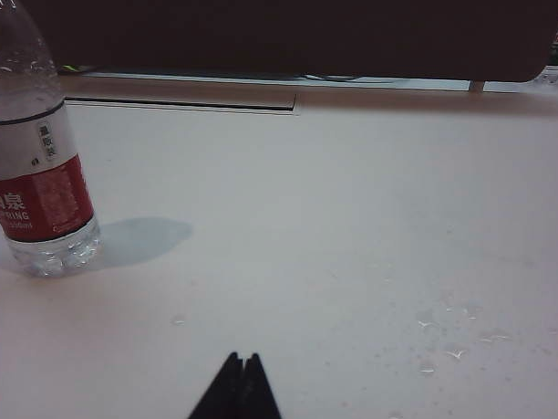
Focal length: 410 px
- I need to know which is nearer the camera, point [305, 59] or point [214, 334].
- Point [214, 334].
- I need to know which is nearer the camera, point [553, 348] or point [279, 68].
- Point [553, 348].
- I need to know which is nearer the camera, point [202, 30] or point [374, 346].
- Point [374, 346].
